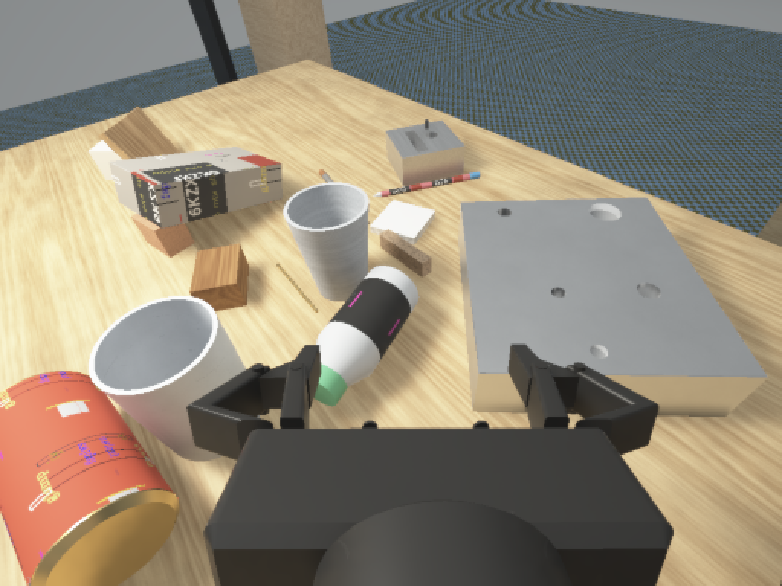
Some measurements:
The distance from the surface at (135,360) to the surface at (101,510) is 9.2 cm.
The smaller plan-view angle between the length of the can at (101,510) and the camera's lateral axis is 42 degrees.
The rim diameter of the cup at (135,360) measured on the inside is 6.4 cm.
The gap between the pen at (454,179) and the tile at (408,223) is 2.0 cm.
